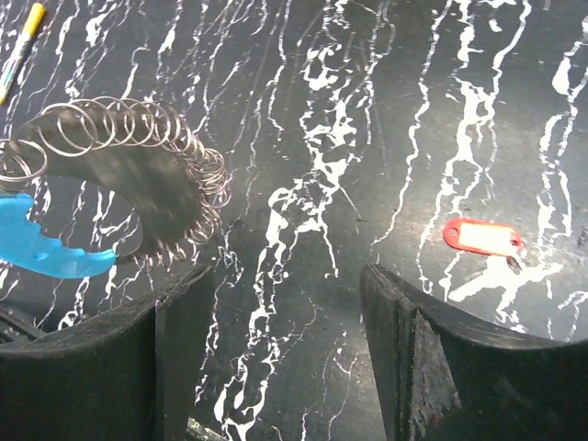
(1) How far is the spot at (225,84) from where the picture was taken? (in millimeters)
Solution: 356 millimeters.
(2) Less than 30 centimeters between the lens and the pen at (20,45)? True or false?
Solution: False.
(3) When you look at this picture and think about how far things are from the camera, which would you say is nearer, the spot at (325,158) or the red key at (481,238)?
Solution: The red key at (481,238).
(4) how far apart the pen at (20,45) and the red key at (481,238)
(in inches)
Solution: 23.7 inches.
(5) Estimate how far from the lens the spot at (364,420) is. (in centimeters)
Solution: 26.1 centimeters.
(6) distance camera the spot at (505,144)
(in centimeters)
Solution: 25.8 centimeters.
